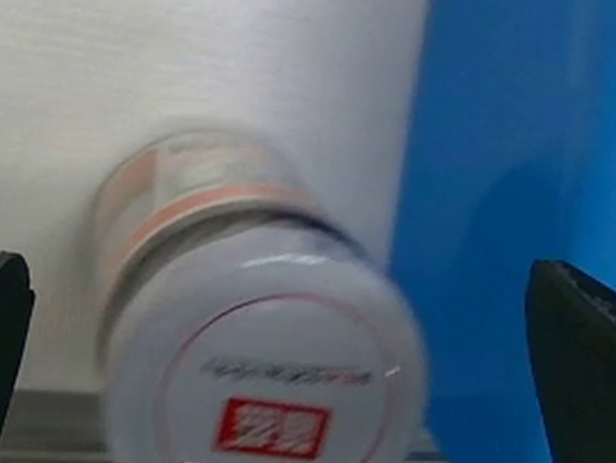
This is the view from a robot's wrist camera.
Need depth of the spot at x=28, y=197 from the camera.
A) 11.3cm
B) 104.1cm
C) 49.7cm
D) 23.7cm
D
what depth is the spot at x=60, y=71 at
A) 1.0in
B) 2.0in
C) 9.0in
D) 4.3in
C
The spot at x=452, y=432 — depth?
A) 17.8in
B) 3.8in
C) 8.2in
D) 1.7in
C
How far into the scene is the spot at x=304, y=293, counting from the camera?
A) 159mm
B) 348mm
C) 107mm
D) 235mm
A
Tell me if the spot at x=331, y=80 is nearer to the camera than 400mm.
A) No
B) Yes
B
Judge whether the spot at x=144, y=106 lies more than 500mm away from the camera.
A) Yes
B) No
B
